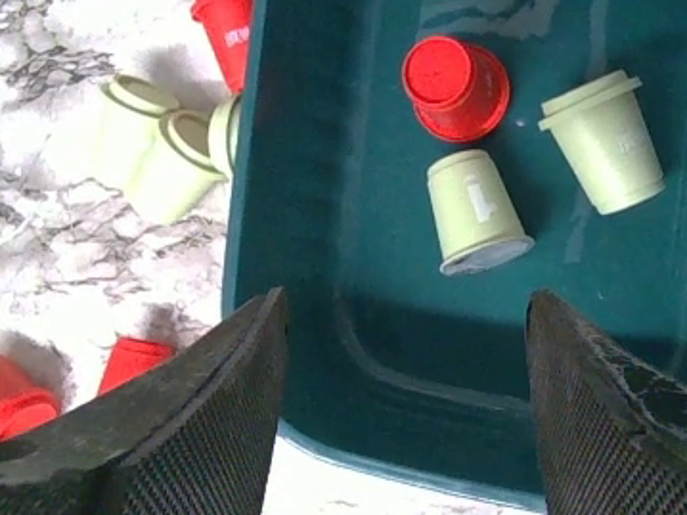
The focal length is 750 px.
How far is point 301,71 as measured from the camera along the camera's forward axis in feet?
0.89

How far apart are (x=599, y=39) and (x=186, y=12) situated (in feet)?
0.61

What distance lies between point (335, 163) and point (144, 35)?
0.406 feet

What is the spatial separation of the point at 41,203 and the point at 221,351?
29.8cm

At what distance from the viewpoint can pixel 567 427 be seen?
0.347 ft

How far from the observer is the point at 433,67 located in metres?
0.25

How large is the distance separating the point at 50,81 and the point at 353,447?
24.6 cm

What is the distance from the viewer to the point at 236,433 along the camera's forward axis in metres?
0.11

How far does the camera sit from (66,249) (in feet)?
1.22

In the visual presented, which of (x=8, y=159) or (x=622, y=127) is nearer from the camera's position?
(x=622, y=127)

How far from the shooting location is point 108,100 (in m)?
0.32

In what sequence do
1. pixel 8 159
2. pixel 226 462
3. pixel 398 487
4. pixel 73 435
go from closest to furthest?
1. pixel 73 435
2. pixel 226 462
3. pixel 398 487
4. pixel 8 159

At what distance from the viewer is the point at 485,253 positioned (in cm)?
25.8

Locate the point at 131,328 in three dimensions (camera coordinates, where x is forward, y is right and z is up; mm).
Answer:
(356, -96, -32)

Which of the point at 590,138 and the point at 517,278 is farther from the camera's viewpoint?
the point at 517,278

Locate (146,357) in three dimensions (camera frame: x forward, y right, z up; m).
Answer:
(0.327, -0.082, -0.041)

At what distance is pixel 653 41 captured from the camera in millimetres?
255

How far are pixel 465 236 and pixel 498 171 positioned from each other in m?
0.04

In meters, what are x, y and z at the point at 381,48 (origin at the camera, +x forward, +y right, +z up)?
(0.299, 0.016, 0.084)

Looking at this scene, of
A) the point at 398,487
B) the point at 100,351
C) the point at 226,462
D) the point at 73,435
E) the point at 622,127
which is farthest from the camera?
the point at 100,351

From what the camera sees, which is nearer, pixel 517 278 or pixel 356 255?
pixel 517 278

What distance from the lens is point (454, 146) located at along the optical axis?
0.29m
